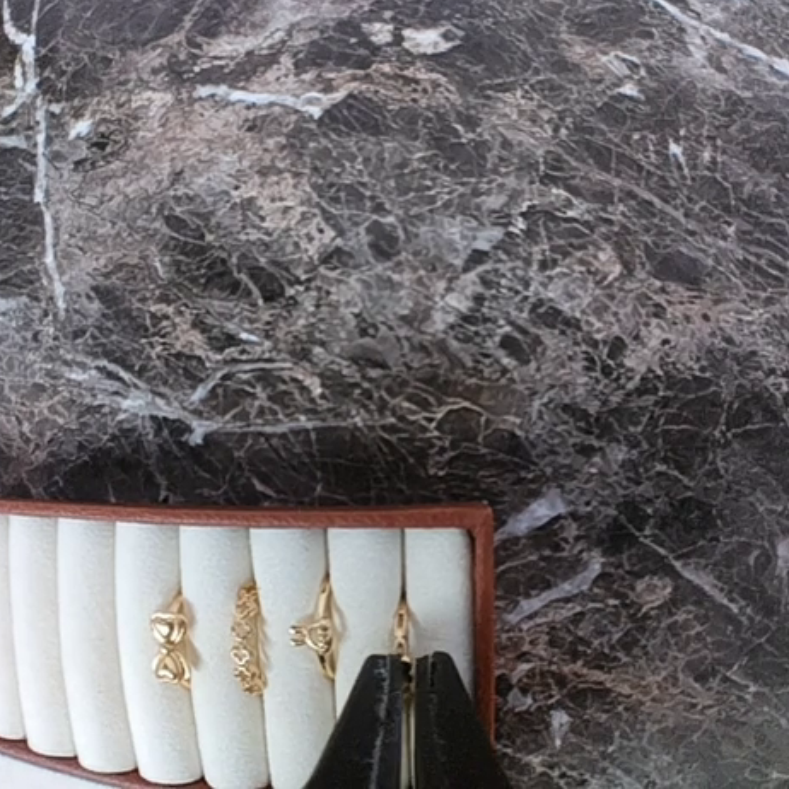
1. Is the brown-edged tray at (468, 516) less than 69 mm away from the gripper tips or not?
yes
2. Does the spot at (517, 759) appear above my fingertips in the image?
no
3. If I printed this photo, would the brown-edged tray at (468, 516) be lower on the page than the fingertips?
no
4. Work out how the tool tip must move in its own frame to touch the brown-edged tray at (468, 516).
11 mm to the right / 23 mm up / 18 mm forward
